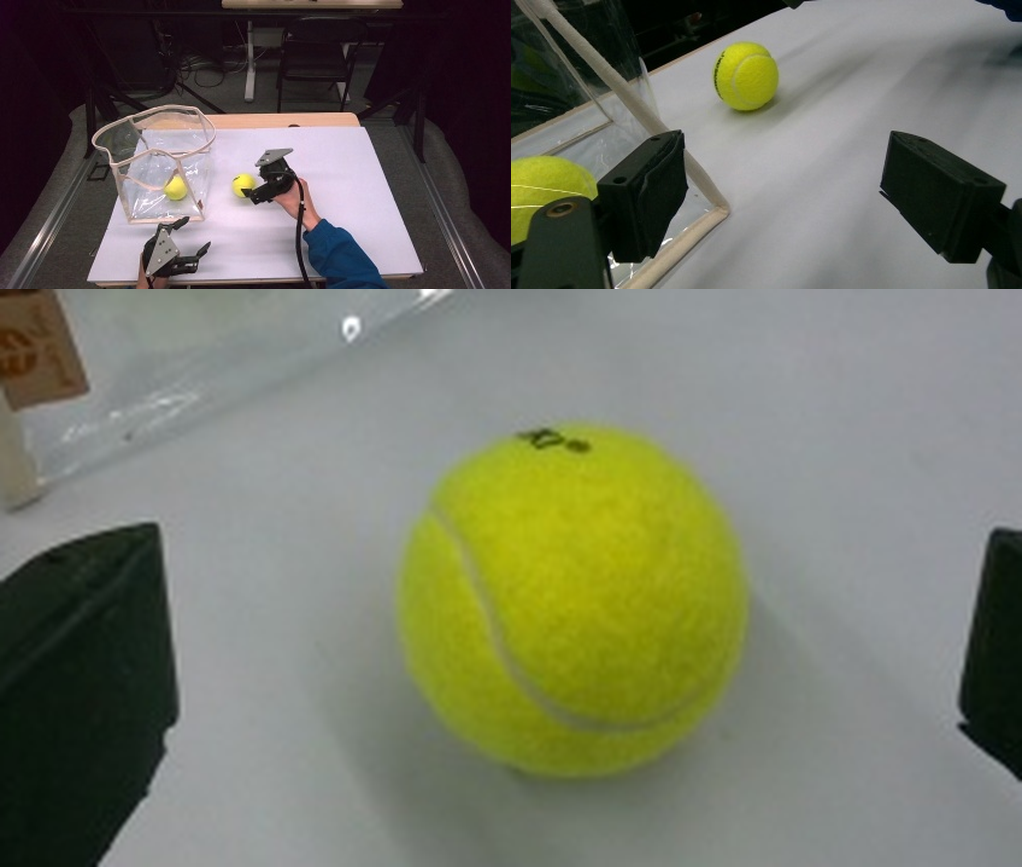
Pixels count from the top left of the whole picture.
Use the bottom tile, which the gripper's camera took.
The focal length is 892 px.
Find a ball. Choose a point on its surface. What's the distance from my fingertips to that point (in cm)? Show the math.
Where the fingertips would meet: at (563, 561), depth ~ 11.2 cm
Ball: at (570, 598), depth ~ 14.2 cm
Forward = object depth - fingertip depth = 14.2 - 11.2 = 3.0 cm
Right of the fingertips ~ 0.3 cm
Down from the fingertips ~ 0.8 cm
Distance = sqrt(forward**2 + right**2 + down**2) = sqrt(3.0**2 + 0.3**2 + 0.8**2) = 3.1 cm
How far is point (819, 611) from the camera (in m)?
0.209
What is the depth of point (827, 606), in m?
0.210
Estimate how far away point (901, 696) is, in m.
0.198
